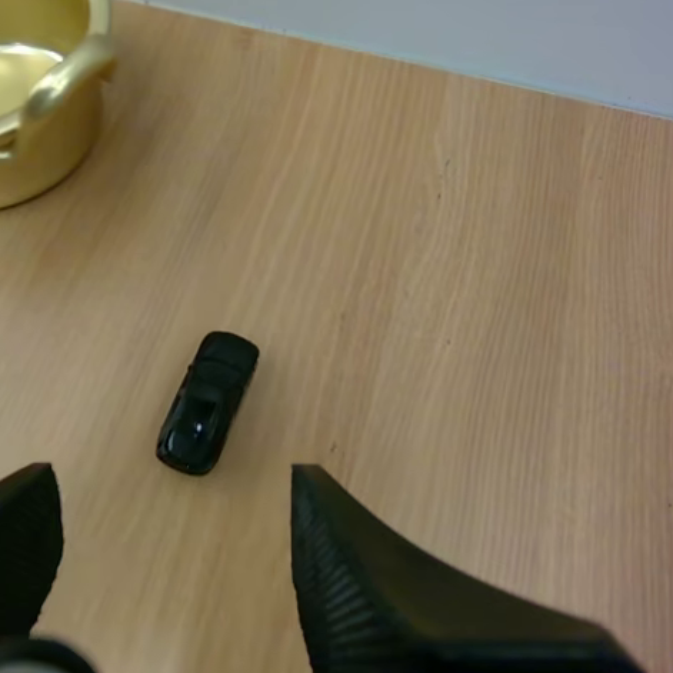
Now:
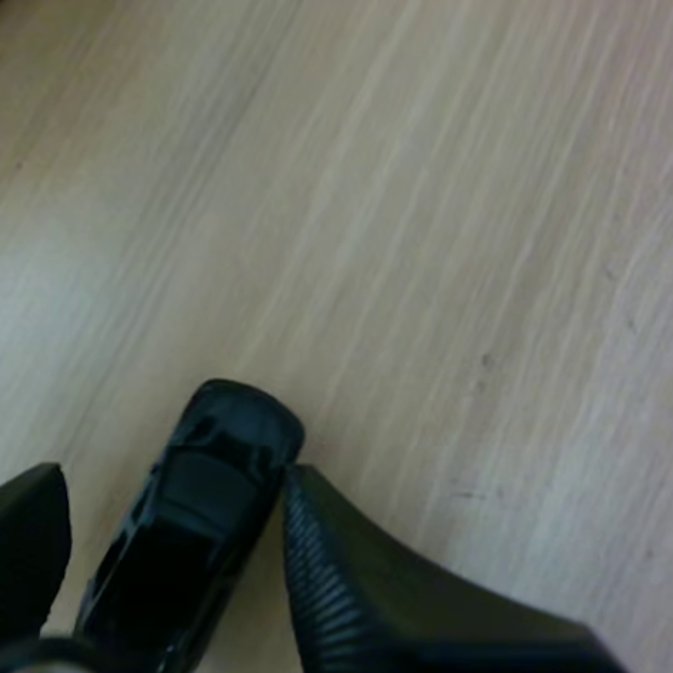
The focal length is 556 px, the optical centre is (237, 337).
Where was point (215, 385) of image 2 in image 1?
[213, 335]
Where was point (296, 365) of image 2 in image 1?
[250, 327]
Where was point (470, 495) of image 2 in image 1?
[341, 379]
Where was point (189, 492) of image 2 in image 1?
[207, 376]
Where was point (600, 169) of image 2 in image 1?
[384, 228]
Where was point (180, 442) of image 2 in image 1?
[200, 357]
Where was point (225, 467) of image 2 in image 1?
[222, 365]
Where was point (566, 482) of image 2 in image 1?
[385, 367]
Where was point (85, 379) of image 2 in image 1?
[143, 345]
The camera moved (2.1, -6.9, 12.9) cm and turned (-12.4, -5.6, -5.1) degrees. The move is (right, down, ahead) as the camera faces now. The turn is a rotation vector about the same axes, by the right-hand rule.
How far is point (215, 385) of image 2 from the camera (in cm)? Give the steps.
Match in image 1: (213, 335)
Lens distortion: small
With the camera's turn undone = (213, 335) rotated by (12.4, 5.6, 5.1) degrees = (273, 213)
Parallax in y = 213 - 385 = -172 px
Pixels from centre = 213 - 337 = -124 px
Depth = (focal length * move down - pixels from centre * move ahead) / parallax = (556 * (-6.9) - (-124) * 12.9) / (-172) = (-3836.4 - (-1599.6)) / (-172) = -2236.8 / (-172) = 13.0 cm
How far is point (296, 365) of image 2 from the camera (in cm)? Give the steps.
Match in image 1: (250, 327)
Lens distortion: small
With the camera's turn undone = (250, 327) rotated by (12.4, 5.6, 5.1) degrees = (312, 208)
Parallax in y = 208 - 365 = -157 px
Pixels from centre = 208 - 337 = -129 px
Depth = (focal length * move down - pixels from centre * move ahead) / parallax = (556 * (-6.9) - (-129) * 12.9) / (-157) = (-3836.4 - (-1664.1)) / (-157) = -2172.3 / (-157) = 13.8 cm
